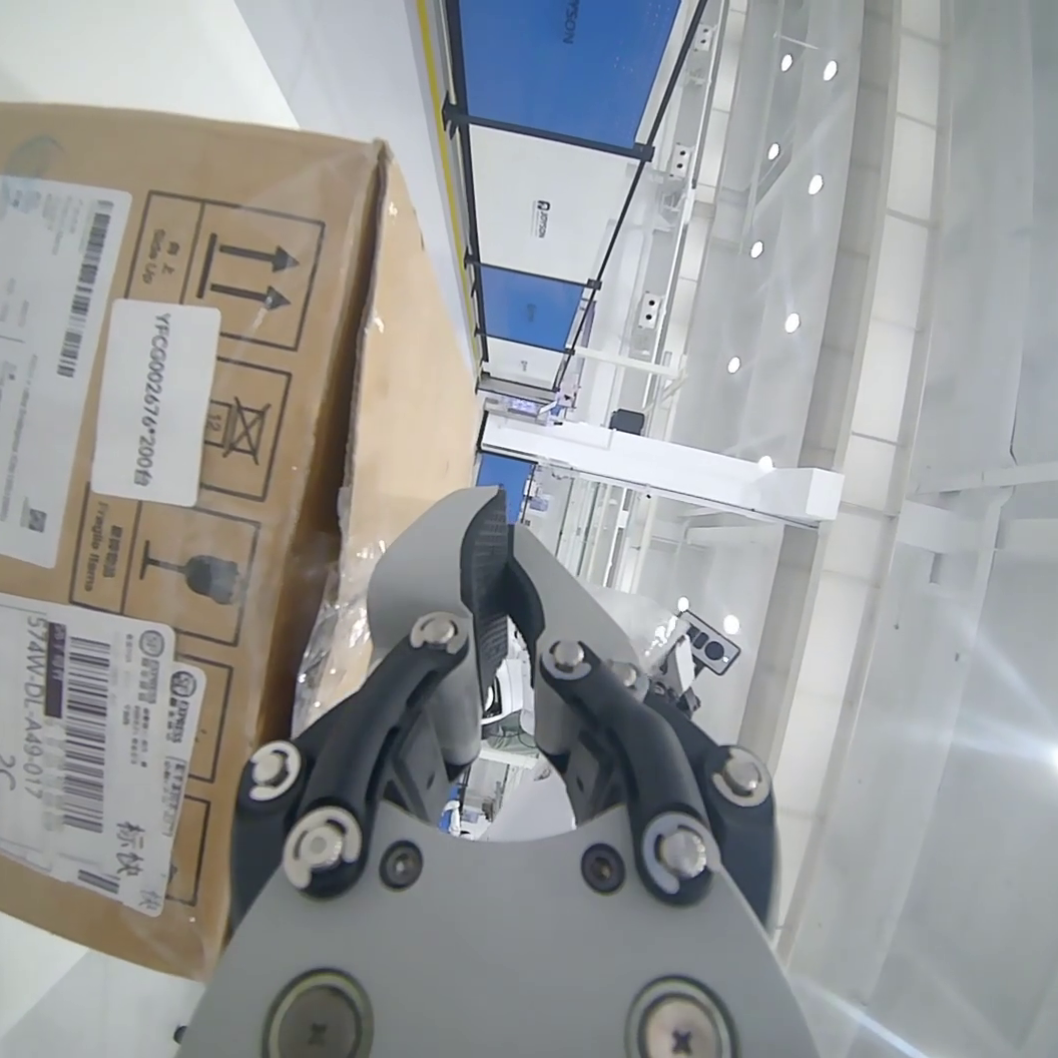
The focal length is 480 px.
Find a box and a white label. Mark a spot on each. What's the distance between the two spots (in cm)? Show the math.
Box: at (30, 251), depth ≈ 11.3 cm
White label: at (159, 362), depth ≈ 11.3 cm
Offset in the image plane ≈ 4.8 cm
Depth offset = 11.3 − 11.3 = 0.0 cm
Total distance = √(offset in the image plane² + depth offset²) = √(4.8² + 0.0²) = 4.8 cm
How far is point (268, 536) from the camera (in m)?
0.116
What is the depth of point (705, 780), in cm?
7.1
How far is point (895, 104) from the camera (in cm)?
379.6
